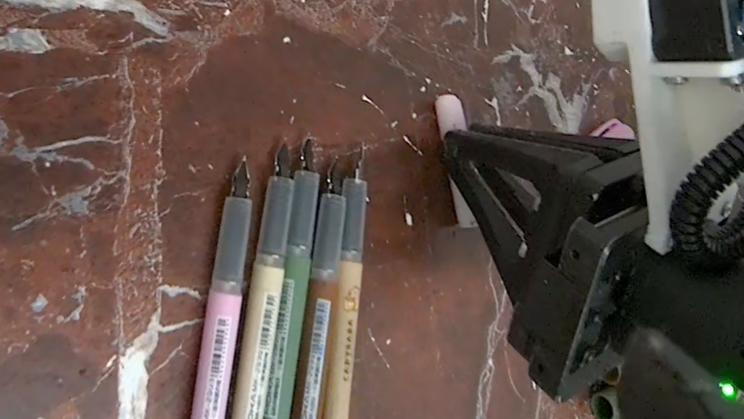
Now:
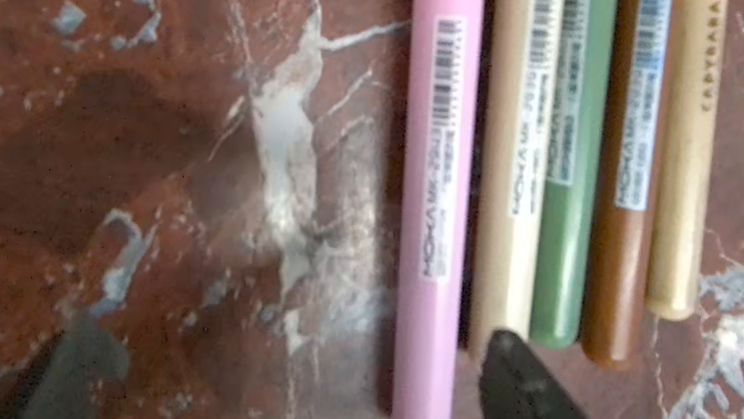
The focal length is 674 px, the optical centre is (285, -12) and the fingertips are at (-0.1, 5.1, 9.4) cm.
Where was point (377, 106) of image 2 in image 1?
[182, 367]
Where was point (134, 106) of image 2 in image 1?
[61, 356]
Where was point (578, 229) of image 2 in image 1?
out of view
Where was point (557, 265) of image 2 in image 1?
out of view
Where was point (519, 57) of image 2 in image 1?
[255, 342]
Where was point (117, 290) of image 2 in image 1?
out of view
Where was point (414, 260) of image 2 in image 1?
out of view
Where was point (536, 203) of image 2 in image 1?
out of view
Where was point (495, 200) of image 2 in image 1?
out of view
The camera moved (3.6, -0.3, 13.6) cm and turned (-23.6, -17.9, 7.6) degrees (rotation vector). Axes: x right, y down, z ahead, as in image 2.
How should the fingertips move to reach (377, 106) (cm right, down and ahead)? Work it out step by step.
Same point in image 1: (182, 367)
Lens distortion: small, but non-square pixels can throw off triangulation
Estimated depth ≈ 12.1 cm
Right of the camera = (x - centre x) * depth / focal length = (377 - 285) * 12.1 / 674 = 1.7 cm
Down from the camera = (y - centre y) * depth / focal length = (106 - (-12)) * 12.1 / 674 = 2.1 cm
Offset = (right, down, depth) - fingertips = (1.7, 2.1, 12.1) - (-0.1, 5.1, 9.4) = (1.8, -3.0, 2.7) cm
Between the fingers? no
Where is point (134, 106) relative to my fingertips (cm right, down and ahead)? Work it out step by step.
Same point in image 1: (61, 356)
Lens distortion: small
Without the rotation = (61, 356) rotated by (23.6, 17.9, -7.6) degrees = (320, 48)
Disparity in x = 320 - 134 = 186 px
Pixels from centre = 320 - 285 = 35 px
Depth = (focal length * move right - pixels from centre * move ahead) / disparity = (674 * 3.6 - 35 * 13.6) / 186 = (2426.4 - 476) / 186 = 1950.4 / 186 = 10.5 cm
Right of the camera = (x - centre x) * depth / focal length = (134 - 285) * 10.5 / 674 = -2.4 cm
Down from the camera = (y - centre y) * depth / focal length = (106 - (-12)) * 10.5 / 674 = 1.8 cm
Offset = (right, down, depth) - fingertips = (-2.4, 1.8, 10.5) - (-0.1, 5.1, 9.4) = (-2.3, -3.3, 1.1) cm
Between the fingers? no
